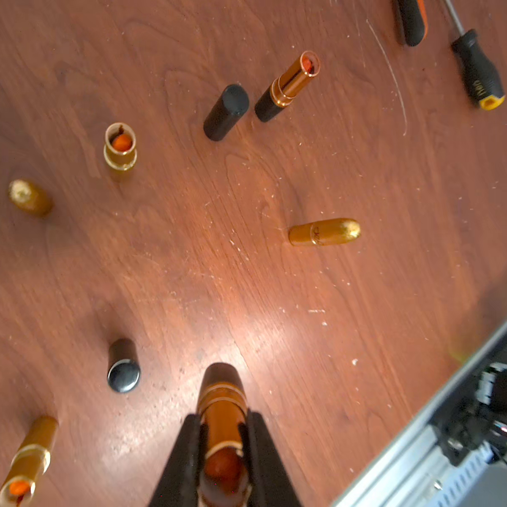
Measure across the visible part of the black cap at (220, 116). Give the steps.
Actual size ~ 4.7 cm
Opposite edges: (205, 134), (244, 90)
Size in pixels = sqrt((244 - 205)**2 + (134 - 90)**2) = 59 px
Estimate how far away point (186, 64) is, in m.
0.23
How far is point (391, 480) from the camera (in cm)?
32.1
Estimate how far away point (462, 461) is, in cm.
35.2
